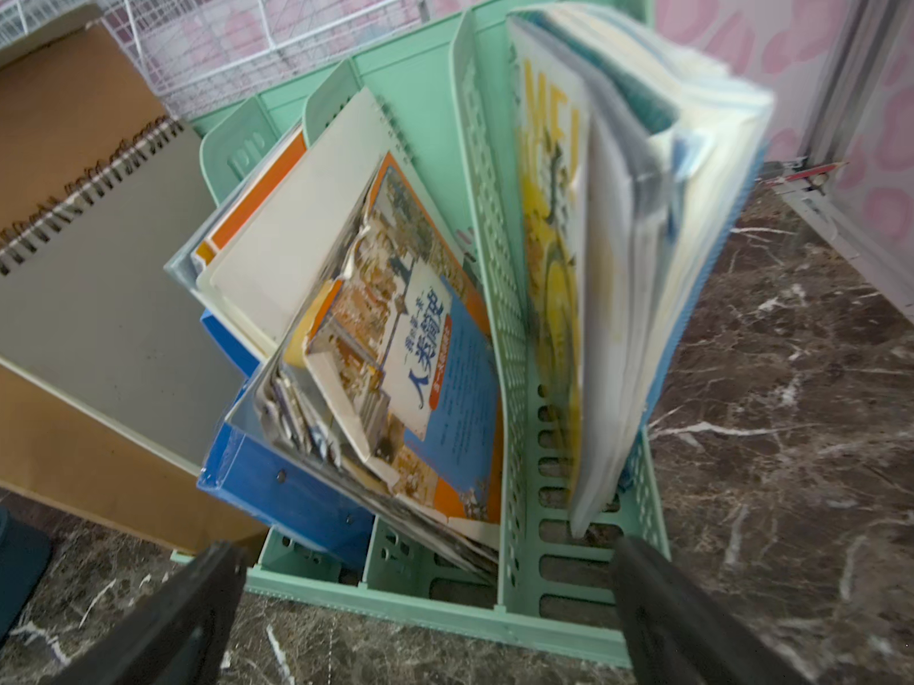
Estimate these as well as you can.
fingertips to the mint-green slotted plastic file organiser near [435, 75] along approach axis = 0.237 meters
